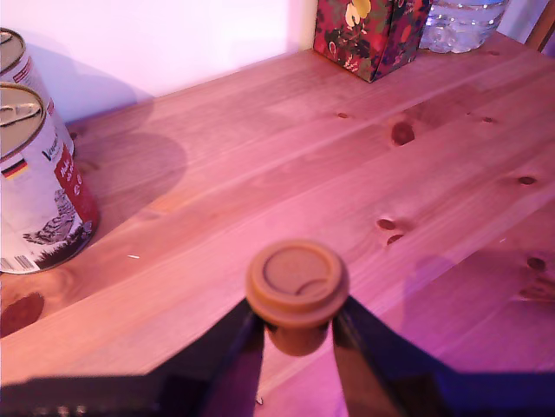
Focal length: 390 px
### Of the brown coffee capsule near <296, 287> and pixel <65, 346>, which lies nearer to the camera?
Pretty sure it's the brown coffee capsule near <296, 287>.

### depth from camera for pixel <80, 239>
I'd say 33.6cm.

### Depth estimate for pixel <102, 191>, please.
Around 38.9cm.

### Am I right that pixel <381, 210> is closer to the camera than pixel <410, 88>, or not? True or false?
true

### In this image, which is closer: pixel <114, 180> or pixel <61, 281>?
Closer: pixel <61, 281>

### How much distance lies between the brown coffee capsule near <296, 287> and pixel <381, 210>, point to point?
Looks like 29.2cm.

